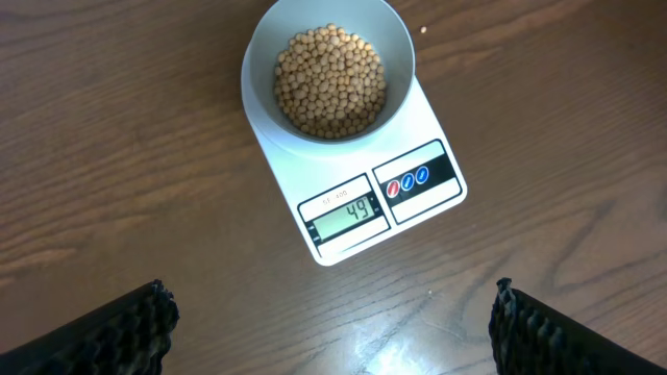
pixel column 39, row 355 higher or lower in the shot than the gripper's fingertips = lower
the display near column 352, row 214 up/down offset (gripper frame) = down by 8.0 centimeters
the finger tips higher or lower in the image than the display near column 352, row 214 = lower
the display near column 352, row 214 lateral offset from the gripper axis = right by 1.5 centimeters
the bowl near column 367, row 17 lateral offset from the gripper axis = right by 2.5 centimeters
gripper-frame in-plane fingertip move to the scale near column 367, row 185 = right by 2.8 centimeters and down by 5.8 centimeters
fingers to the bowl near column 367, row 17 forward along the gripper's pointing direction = 22.5 centimeters
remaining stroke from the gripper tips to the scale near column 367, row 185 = 19.8 centimeters
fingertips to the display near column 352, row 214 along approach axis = 18.8 centimeters
